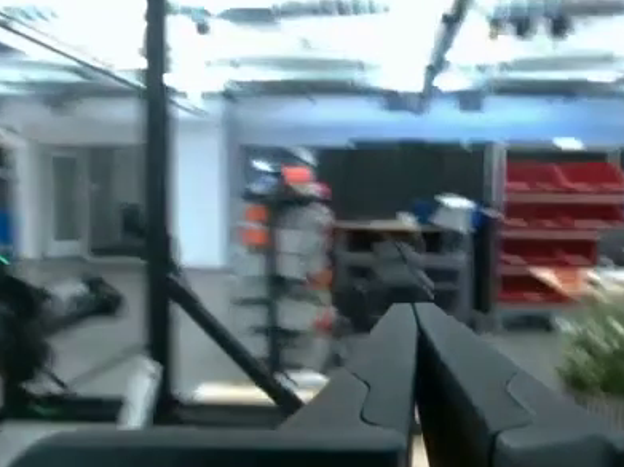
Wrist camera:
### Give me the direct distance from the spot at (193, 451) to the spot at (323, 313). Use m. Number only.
2.580

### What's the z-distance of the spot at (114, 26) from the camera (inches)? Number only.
158.7

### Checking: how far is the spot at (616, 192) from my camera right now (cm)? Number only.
316.2

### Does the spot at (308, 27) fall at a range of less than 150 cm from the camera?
nope

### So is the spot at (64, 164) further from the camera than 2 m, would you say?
yep

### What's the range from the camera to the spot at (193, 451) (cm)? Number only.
3.6

